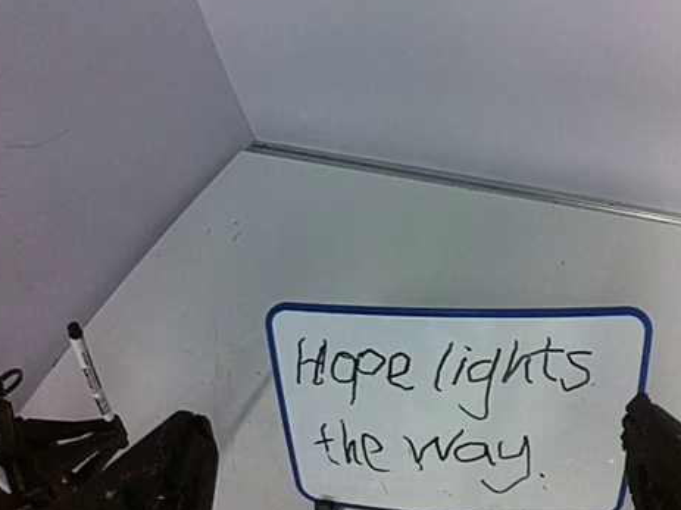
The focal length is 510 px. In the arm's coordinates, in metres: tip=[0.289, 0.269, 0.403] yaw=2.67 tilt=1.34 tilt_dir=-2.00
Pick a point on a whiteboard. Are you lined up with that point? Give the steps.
Whiteboard: at (436, 412)
Where the gripper would land, going straight down: below the picture
Offset right in the picture ≈ -0.040 m
Offset up in the picture ≈ 0.137 m
Picture right, in the arm's axes = (cos(yaw), sin(yaw)) = (cos(2.67), sin(2.67)) = (-0.891, 0.454)
Picture up, in the arm's axes = (-sin(yaw), cos(yaw)) = (-0.454, -0.891)
Move = offset right × picture right + offset up × picture up = -0.040 × (-0.891, 0.454) + 0.137 × (-0.454, -0.891) = (-0.027, -0.140) m
New position = tip + move = (0.289, 0.269) + (-0.027, -0.140) = (0.262, 0.129) m
Length of the move = √((-0.027)² + (-0.140)²) = 0.143 m
Lined up (within 0.02 m)? 0.143 ≥ 0.02, so no
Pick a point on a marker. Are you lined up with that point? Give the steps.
Marker: at (77, 338)
Where the gripper would land, going straight down: below the picture
Offset right in the picture ≈ -0.256 m
Offset up in the picture ≈ 0.112 m
Picture right, in the arm's axes = (cos(yaw), sin(yaw)) = (cos(2.67), sin(2.67)) = (-0.891, 0.454)
Picture up, in the arm's axes = (-sin(yaw), cos(yaw)) = (-0.454, -0.891)
Move = offset right × picture right + offset up × picture up = -0.256 × (-0.891, 0.454) + 0.112 × (-0.454, -0.891) = (0.177, -0.216) m
New position = tip + move = (0.289, 0.269) + (0.177, -0.216) = (0.466, 0.053) m
Length of the move = √(0.177² + (-0.216)²) = 0.279 m
Lined up (within 0.02 m)? 0.279 ≥ 0.02, so no
